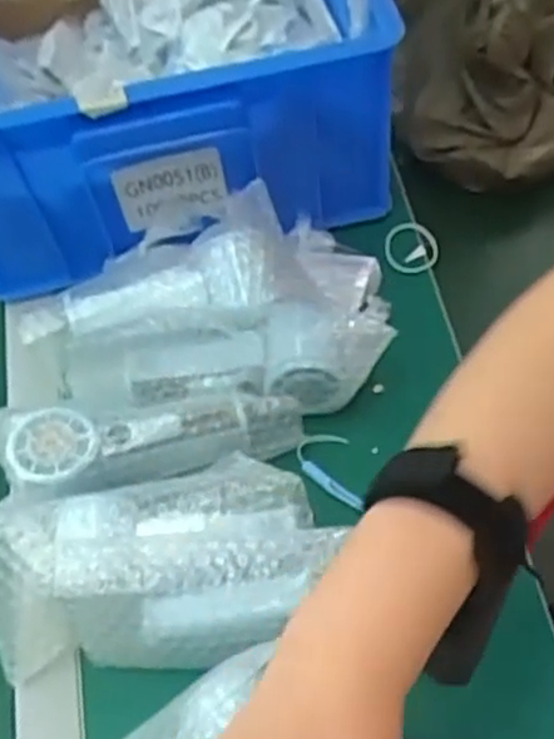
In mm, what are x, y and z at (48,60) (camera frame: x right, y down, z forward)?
(-184, -246, 742)

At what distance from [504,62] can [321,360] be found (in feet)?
4.233

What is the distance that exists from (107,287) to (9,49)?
0.276 m

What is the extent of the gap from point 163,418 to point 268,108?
22.7 cm

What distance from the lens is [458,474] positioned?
0.315 metres

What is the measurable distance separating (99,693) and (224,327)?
0.246 metres

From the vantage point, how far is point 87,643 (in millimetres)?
487

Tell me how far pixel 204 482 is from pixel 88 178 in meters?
0.243

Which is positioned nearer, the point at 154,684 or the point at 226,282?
the point at 154,684

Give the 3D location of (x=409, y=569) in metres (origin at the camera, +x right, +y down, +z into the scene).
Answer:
(0.048, 0.073, 0.295)

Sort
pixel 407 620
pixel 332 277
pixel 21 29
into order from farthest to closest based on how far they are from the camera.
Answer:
pixel 21 29, pixel 332 277, pixel 407 620

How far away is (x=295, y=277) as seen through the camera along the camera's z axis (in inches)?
24.34

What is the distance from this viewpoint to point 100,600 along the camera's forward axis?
0.450m

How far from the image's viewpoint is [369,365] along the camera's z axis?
0.570m

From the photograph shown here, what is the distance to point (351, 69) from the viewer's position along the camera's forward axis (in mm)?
597

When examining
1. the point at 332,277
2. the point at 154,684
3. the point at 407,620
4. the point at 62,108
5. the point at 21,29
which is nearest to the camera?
the point at 407,620

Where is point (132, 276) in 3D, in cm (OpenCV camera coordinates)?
(-9.9, -6.1, 60.4)

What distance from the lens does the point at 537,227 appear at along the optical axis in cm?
181.3

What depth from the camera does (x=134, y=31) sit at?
2.429 ft

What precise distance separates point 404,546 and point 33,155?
16.22 inches

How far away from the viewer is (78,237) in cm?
66.5

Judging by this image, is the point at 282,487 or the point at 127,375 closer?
the point at 282,487

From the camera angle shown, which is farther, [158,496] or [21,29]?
[21,29]
